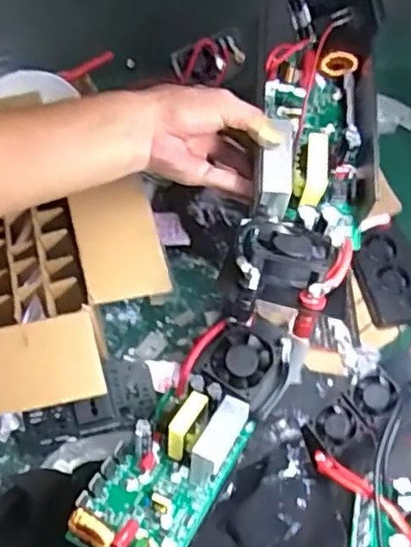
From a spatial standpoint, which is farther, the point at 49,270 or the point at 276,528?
the point at 49,270

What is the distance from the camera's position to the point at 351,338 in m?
0.668

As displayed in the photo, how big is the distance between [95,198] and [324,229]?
8.29 inches

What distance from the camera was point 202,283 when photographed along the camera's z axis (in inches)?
27.80

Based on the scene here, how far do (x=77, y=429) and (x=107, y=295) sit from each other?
0.153 metres

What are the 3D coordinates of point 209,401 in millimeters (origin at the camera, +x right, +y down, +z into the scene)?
(3, 118, 562)

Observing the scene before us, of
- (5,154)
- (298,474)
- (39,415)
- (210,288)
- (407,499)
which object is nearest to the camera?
(5,154)

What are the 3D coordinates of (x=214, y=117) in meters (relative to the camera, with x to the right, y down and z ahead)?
(0.006, -0.119, 0.512)

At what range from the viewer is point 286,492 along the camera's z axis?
0.527 metres

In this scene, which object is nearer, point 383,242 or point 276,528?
point 276,528

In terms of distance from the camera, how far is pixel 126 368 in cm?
62.0

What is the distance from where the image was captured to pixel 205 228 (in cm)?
69.3

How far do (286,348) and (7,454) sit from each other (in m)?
0.303

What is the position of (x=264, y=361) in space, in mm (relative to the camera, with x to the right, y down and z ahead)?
(58, 88, 613)

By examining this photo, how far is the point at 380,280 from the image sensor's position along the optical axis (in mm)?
696

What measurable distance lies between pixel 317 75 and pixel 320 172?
0.418ft

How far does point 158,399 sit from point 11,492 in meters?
0.168

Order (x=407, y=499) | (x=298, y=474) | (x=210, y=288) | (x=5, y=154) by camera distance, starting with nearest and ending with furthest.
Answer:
(x=5, y=154), (x=407, y=499), (x=298, y=474), (x=210, y=288)

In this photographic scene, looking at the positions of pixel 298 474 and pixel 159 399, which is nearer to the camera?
pixel 298 474

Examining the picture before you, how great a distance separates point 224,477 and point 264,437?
59 mm

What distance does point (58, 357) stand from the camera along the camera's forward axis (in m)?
0.508

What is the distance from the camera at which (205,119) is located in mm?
510

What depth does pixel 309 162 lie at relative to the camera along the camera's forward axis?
55.1 centimetres
